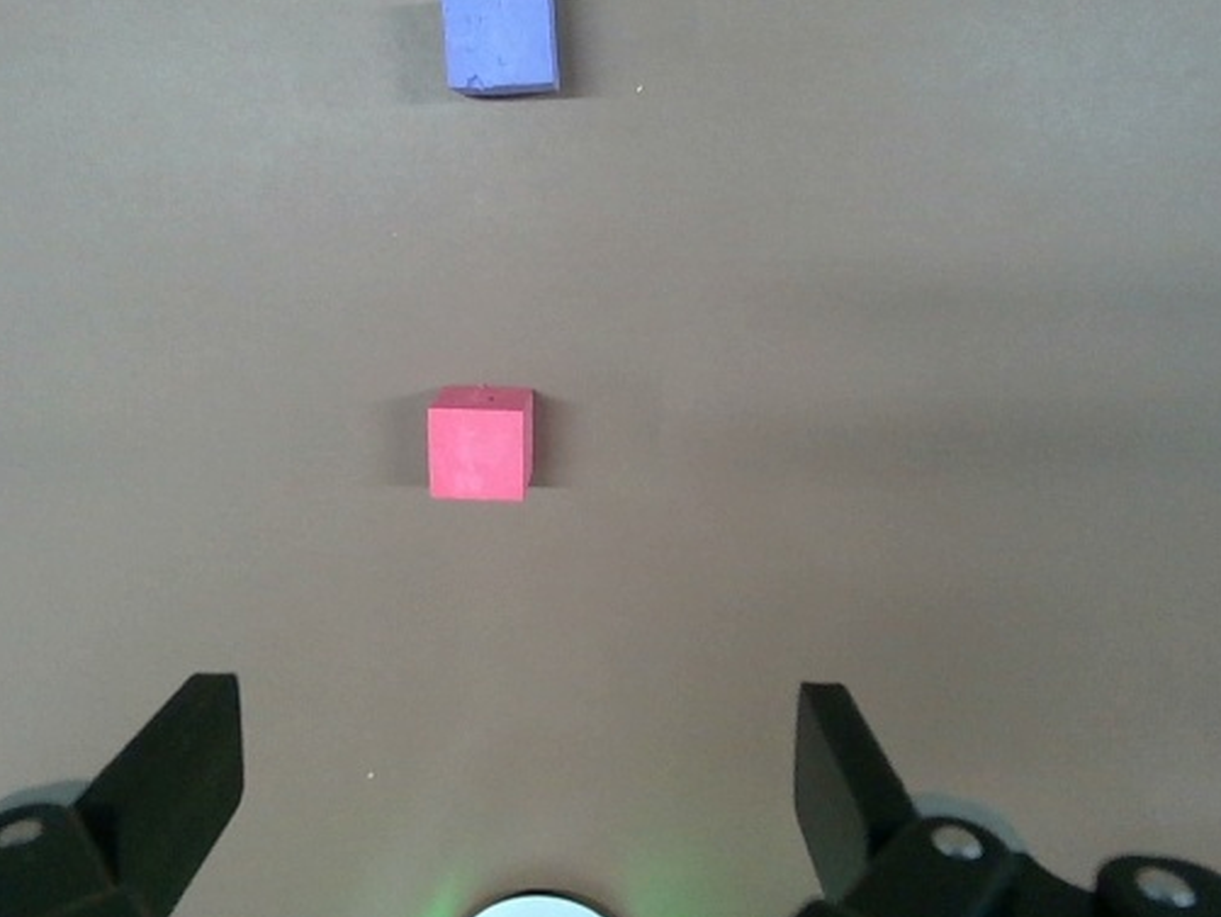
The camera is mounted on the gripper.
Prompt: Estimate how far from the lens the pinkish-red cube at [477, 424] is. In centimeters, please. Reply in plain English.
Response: Relative to the camera, the pinkish-red cube at [477, 424] sits at a depth of 58.2cm.

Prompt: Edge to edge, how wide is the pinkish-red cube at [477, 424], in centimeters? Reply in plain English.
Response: Edge to edge, the pinkish-red cube at [477, 424] spans 6.4cm.

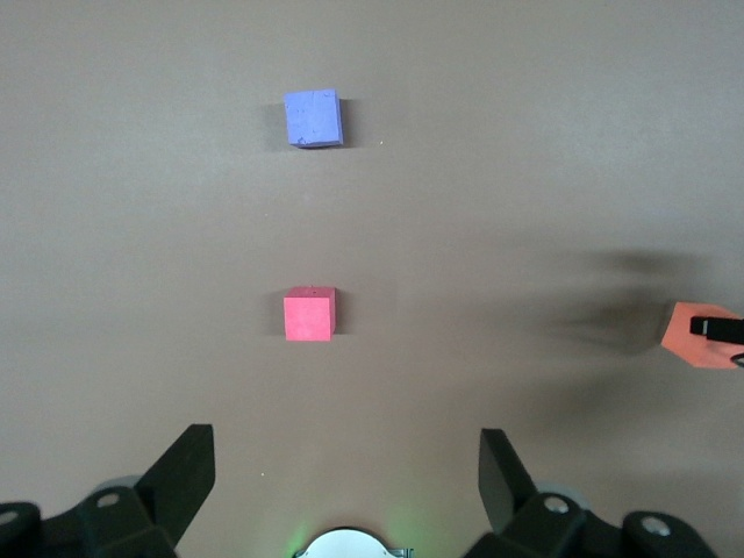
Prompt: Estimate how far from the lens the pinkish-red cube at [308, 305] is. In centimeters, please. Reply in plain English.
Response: Relative to the camera, the pinkish-red cube at [308, 305] sits at a depth of 58.2cm.

